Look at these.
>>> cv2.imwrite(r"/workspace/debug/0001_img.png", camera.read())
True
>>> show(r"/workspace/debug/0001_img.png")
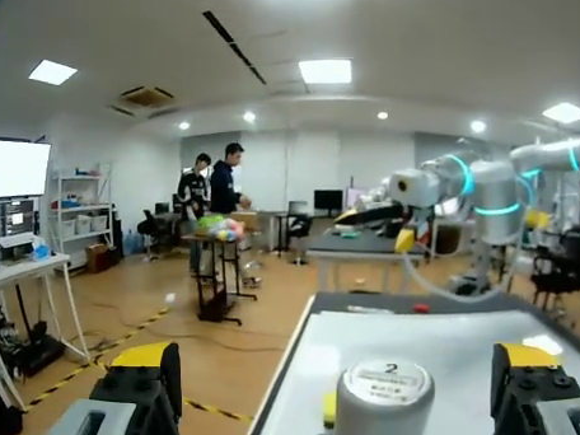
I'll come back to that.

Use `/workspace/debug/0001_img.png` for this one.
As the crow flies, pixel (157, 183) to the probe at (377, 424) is 5.73 m.
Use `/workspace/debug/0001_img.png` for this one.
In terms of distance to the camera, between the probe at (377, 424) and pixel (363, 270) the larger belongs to pixel (363, 270).
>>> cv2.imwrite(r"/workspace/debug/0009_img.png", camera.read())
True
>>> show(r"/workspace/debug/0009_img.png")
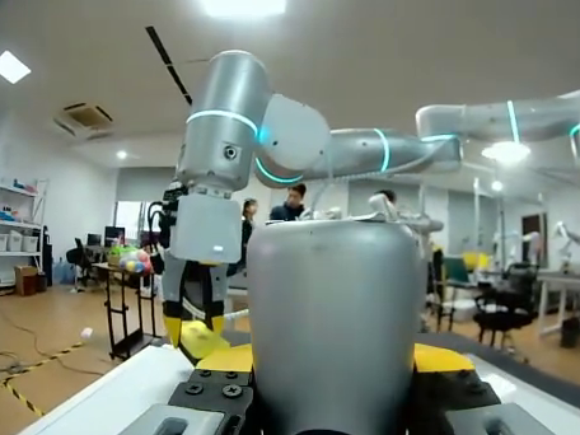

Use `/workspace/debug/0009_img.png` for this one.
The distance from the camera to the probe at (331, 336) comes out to 0.06 m.
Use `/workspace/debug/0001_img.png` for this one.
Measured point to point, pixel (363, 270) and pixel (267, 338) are 2.16 m apart.
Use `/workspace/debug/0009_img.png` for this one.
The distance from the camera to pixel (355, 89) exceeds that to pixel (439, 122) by 2.08 m.
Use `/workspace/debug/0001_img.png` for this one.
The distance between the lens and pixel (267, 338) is 1.94 m.
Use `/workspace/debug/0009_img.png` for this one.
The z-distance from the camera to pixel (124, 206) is 4.70 m.
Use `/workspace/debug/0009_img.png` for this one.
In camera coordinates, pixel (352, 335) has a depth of 0.06 m.
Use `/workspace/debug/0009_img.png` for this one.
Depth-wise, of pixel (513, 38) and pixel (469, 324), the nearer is pixel (513, 38).
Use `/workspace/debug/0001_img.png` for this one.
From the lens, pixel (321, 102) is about 3.80 m away.
